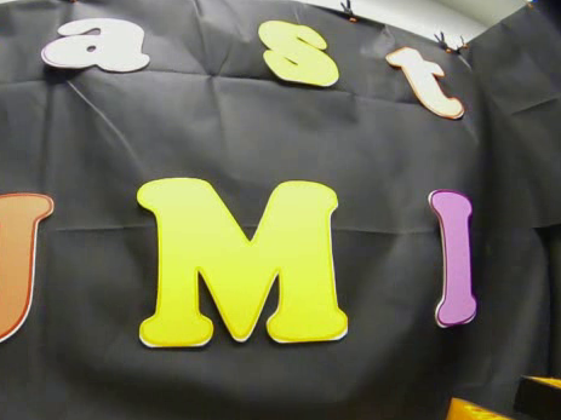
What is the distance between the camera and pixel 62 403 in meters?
0.458

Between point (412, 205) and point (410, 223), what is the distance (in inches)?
1.74

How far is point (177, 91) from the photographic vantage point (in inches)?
30.21

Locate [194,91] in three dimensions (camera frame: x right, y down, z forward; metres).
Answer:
(-0.154, -0.287, 0.784)

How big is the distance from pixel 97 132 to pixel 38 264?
0.306 metres

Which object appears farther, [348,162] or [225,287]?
[348,162]

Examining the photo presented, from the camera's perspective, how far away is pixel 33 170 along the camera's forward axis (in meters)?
0.589

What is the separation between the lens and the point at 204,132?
2.449 feet

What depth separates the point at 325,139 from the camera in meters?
0.823

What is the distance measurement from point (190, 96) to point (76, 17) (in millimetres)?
403

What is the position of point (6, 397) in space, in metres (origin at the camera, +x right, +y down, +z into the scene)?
(-0.411, 0.330, 0.422)

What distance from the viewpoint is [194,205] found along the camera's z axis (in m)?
0.661

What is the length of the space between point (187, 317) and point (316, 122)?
1.770 feet

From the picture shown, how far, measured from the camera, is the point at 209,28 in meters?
0.923

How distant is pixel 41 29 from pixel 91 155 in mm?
447

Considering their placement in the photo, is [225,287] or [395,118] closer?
[225,287]

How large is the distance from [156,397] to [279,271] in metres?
0.316

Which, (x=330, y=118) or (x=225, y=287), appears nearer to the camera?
(x=225, y=287)

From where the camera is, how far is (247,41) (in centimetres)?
93.3

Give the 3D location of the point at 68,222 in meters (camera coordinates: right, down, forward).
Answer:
(-0.348, 0.014, 0.577)

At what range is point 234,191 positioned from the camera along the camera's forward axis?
0.714m
